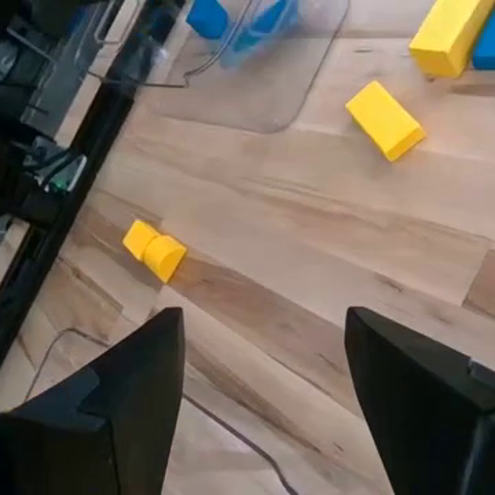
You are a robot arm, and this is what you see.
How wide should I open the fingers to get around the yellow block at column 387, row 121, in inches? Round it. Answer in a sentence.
To grasp the yellow block at column 387, row 121, the gripper must open about 1 inch.
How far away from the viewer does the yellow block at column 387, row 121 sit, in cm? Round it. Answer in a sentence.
Seen from the camera, the yellow block at column 387, row 121 lies at a depth of 32 centimeters.
